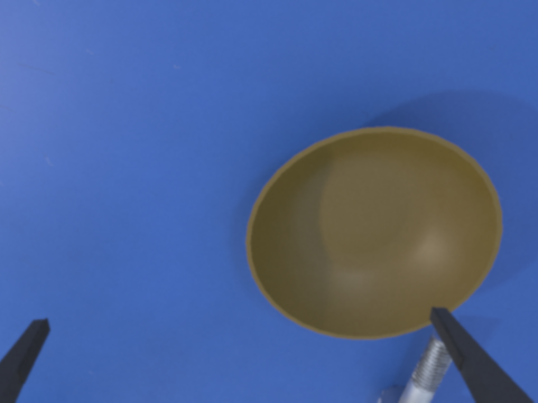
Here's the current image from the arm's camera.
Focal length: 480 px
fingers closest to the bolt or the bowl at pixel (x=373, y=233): The bowl.
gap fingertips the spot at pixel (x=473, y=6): 23 centimetres.
